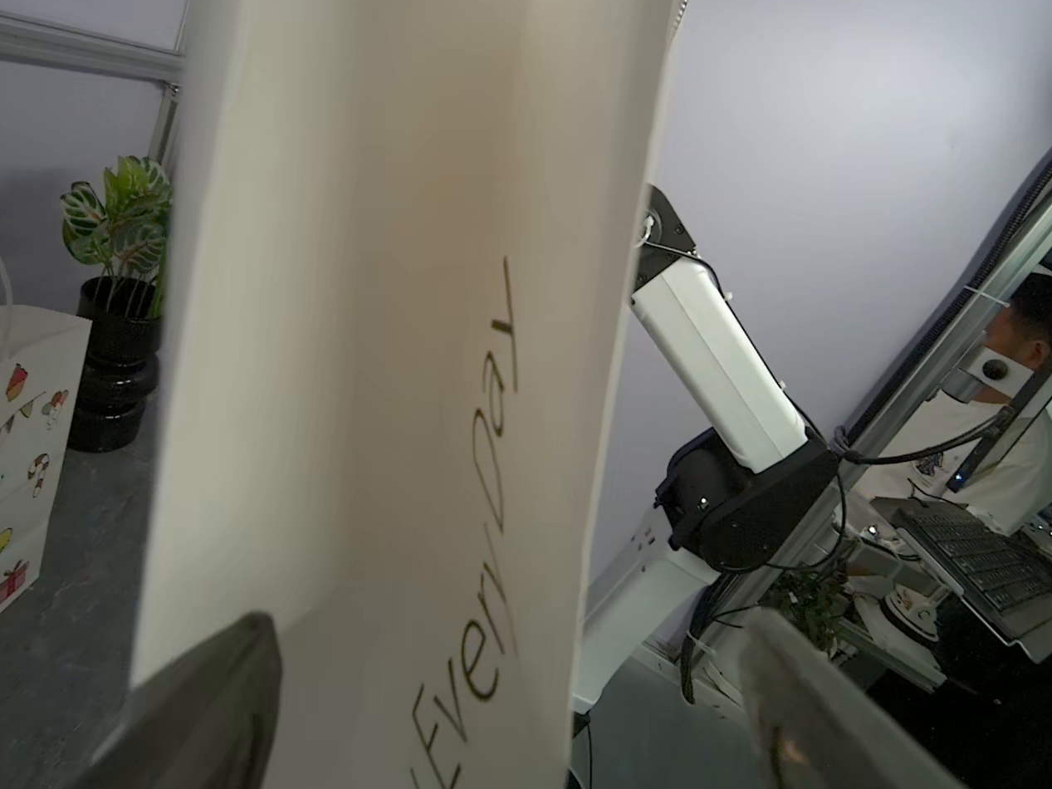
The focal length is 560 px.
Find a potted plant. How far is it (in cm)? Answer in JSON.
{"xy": [118, 228], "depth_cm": 60.6}
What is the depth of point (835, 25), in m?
0.633
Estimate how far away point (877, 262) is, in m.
0.680
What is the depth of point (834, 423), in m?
0.733
